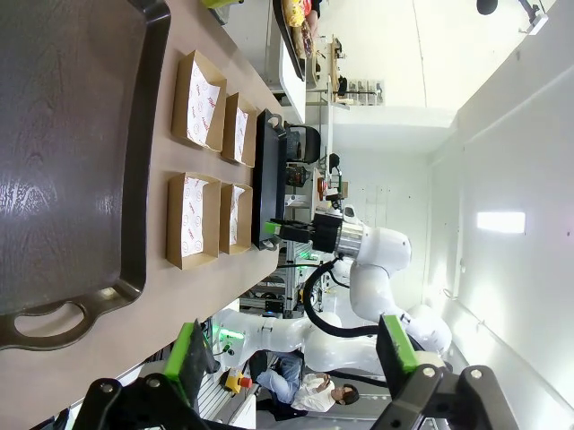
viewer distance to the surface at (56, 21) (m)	0.21
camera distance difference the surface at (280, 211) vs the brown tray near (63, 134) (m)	0.85
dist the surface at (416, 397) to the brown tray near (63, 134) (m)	0.33
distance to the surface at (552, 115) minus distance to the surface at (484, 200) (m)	-1.19
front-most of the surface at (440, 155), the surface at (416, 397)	surface at (416, 397)
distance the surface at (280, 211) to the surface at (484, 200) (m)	2.89
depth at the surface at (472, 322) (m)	2.90
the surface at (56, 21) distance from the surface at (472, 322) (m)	3.68
